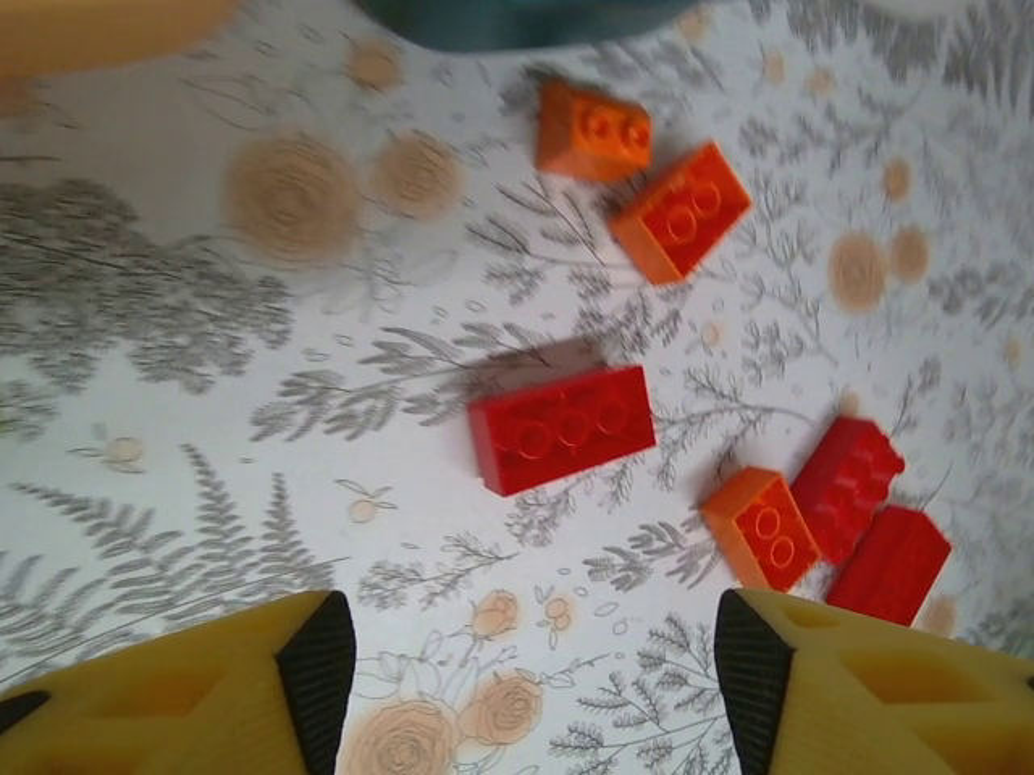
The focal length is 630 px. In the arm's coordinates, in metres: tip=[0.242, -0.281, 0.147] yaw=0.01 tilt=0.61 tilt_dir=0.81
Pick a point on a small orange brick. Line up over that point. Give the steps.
Small orange brick: at (593, 136)
Going straight down, the gripper lands at: (361, 484)
Error right in the picture ≈ 0.072 m
Error up in the picture ≈ 0.115 m
Picture right, in the arm's axes = (cos(yaw), sin(yaw)) = (cos(0.01), sin(0.01)) = (1.000, 0.010)
Picture up, in the arm's axes = (-sin(yaw), cos(yaw)) = (-0.010, 1.000)
Move = error right × picture right + error up × picture up = 0.072 × (1.000, 0.010) + 0.115 × (-0.010, 1.000) = (0.071, 0.116) m
Goal = tip + move = (0.242, -0.281) + (0.071, 0.116) = (0.313, -0.165) m
Length of the move = √(0.071² + 0.116²) = 0.136 m
Lined up before moving (within 0.02 m)? 0.136 ≥ 0.02, so no
